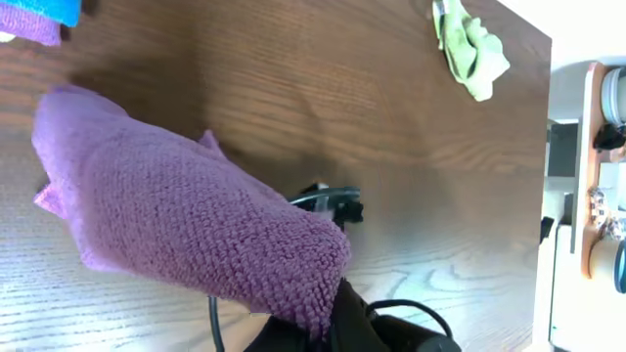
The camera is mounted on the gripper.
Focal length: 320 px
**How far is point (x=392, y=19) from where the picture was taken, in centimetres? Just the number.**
47.2

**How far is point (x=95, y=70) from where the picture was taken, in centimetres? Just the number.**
26.8

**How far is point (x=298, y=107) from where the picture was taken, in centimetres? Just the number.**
38.5

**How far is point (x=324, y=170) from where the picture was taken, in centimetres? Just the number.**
41.2

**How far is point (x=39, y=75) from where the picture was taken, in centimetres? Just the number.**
24.8

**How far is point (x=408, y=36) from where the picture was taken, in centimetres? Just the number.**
49.2

